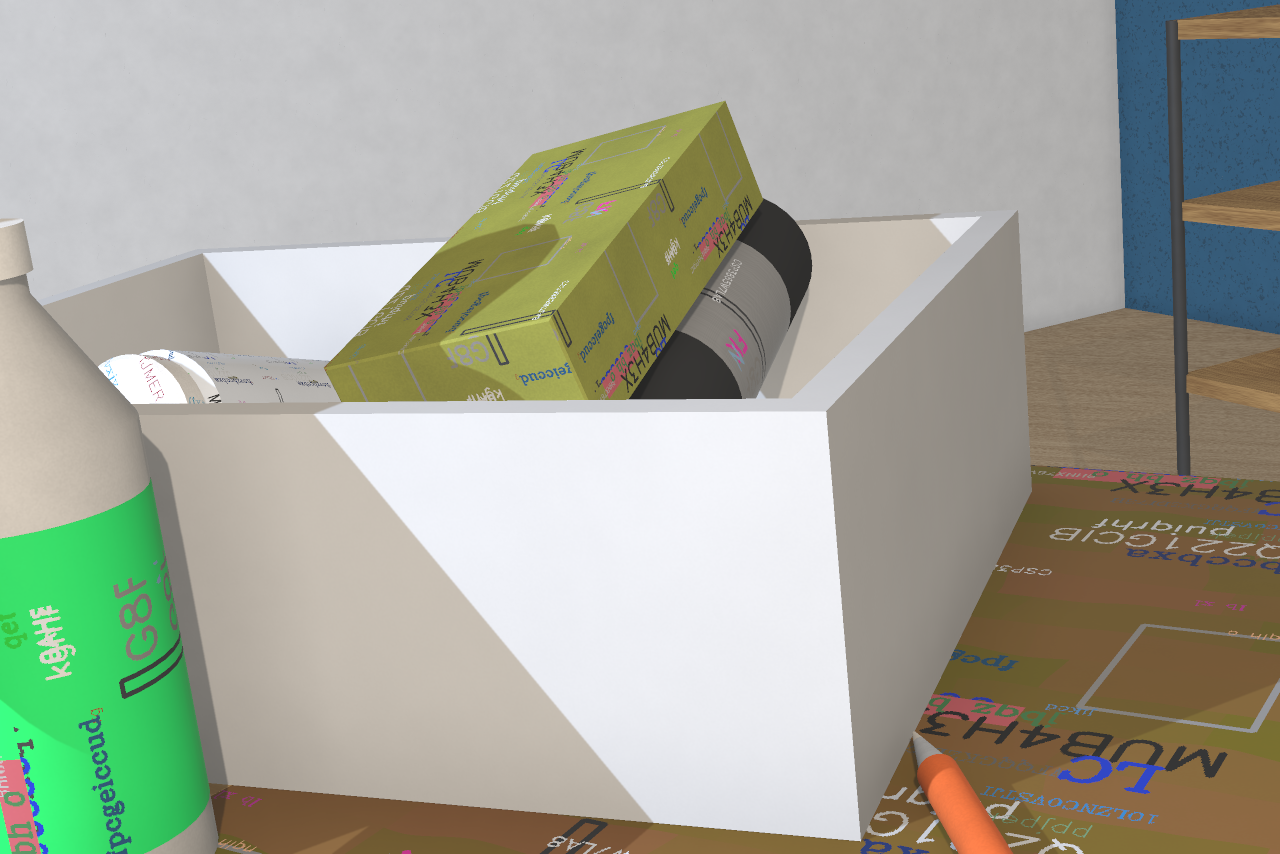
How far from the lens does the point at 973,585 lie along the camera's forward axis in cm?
61.0

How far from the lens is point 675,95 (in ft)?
10.968

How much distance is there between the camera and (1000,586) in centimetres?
63.0

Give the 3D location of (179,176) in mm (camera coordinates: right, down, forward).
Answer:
(-782, -426, 2930)

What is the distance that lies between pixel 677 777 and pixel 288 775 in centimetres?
12.9

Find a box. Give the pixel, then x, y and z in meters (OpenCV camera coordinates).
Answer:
[564, 272], at (-0.024, -0.049, 0.546)

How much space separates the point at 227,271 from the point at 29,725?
16.27 inches

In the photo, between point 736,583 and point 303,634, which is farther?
point 303,634

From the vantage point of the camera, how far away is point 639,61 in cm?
329.4

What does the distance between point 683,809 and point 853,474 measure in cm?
10.7

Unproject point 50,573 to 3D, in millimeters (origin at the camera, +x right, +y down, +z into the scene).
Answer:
(-151, 37, 441)

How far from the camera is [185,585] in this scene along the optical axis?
0.522 meters

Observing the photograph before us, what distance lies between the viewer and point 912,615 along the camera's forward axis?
521mm

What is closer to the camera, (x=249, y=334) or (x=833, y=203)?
(x=249, y=334)

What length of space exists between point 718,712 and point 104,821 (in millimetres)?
166

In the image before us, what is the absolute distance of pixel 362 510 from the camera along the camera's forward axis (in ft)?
1.610

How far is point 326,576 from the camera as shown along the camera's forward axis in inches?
19.76

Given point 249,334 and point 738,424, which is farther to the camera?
point 249,334
